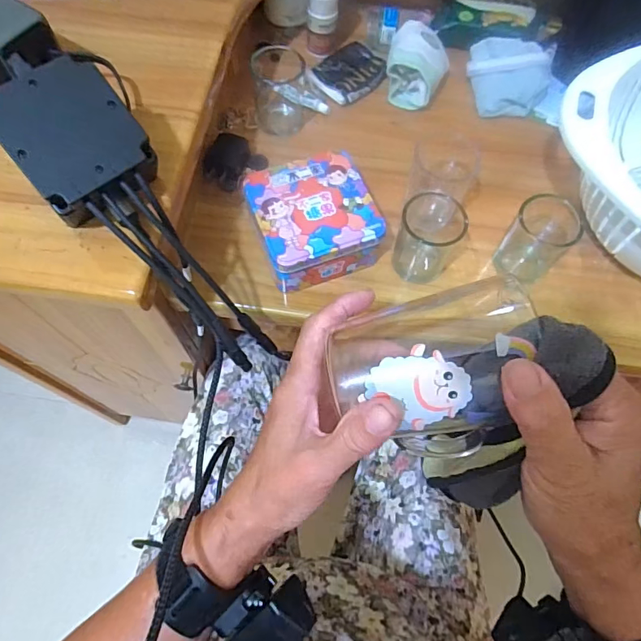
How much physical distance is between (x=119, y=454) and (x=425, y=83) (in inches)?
39.17

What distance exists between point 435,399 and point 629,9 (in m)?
0.484

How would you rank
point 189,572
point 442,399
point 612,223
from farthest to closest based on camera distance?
point 612,223, point 189,572, point 442,399

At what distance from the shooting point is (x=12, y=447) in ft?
3.455

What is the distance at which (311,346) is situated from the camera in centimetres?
28.3

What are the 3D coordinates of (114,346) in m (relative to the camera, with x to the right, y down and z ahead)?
(-0.238, 0.030, 0.542)

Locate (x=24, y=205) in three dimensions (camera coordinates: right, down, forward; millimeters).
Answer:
(-213, -83, 338)

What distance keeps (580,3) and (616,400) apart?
1.536ft

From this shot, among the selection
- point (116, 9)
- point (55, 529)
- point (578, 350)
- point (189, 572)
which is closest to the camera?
point (578, 350)

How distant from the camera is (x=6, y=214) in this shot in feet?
1.098

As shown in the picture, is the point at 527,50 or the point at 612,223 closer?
the point at 612,223

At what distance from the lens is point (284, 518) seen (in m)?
0.261

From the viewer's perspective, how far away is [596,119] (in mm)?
376

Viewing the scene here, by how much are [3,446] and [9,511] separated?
141 mm

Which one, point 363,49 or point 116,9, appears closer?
point 116,9

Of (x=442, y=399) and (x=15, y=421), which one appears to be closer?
(x=442, y=399)

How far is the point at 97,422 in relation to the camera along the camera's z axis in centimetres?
109.0

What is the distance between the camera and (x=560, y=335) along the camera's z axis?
222 mm

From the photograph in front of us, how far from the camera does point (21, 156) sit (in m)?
0.279

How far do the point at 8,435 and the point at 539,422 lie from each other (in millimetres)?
1182

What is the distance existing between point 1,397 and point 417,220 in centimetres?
106.6

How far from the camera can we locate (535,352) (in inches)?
8.93

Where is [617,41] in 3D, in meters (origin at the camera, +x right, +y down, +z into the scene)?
(0.313, -0.293, 0.495)
